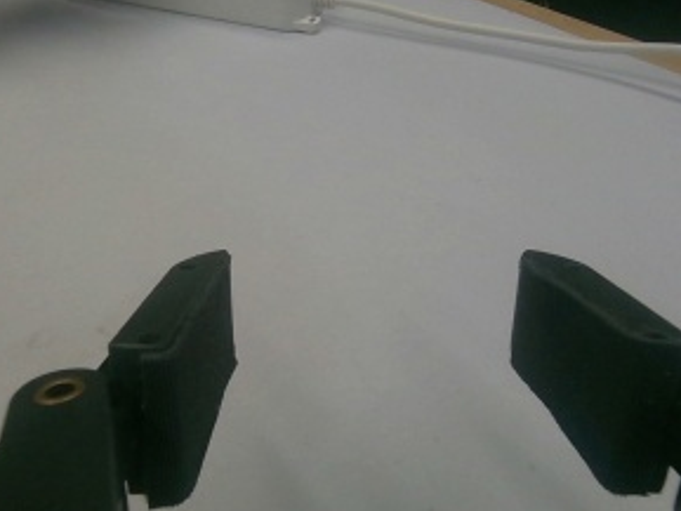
> Estimate the camera's range to the point at column 349, row 97. Use meters. Number only.
0.31
> Estimate how far the point at column 312, row 396 lies from the point at column 486, row 344 in the physical scene. Use meters. Number only.
0.07
> When you look at this picture and think about how far things are from the camera, which would you say is nearer, the point at column 312, row 396 or the point at column 507, row 118?
point at column 312, row 396
> What depth would a depth sensor at the camera report for the point at column 514, row 38? Use meters. Number only.
0.38
> Is the point at column 486, row 344 nearer to the camera than the point at column 378, row 224, or the other way round?
point at column 486, row 344
> What distance separates the point at column 420, row 394 from the camera? Use meters. Number only.
0.17
> Say how far the point at column 349, row 97 is from the point at column 378, row 224. Use meters. Number only.
0.12
> The point at column 507, row 118 and the point at column 420, row 394: distance? Use meters. Number only.
0.20
